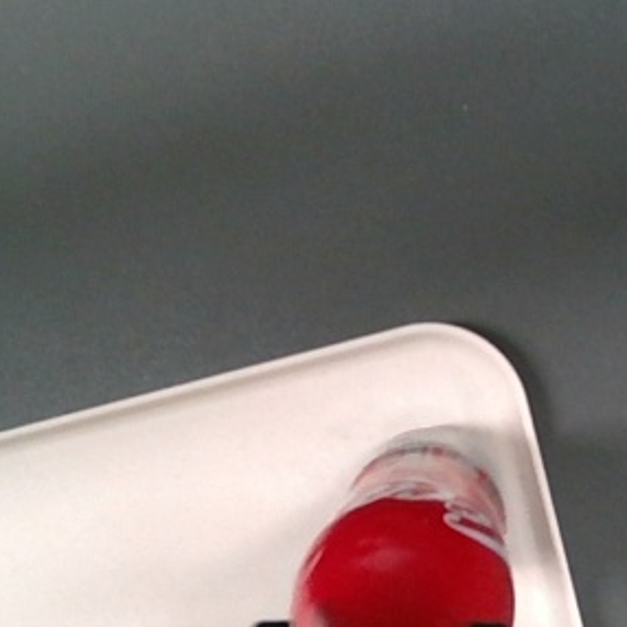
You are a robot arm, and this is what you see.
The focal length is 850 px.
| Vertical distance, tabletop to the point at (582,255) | 0 in |
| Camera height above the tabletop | 12 in |
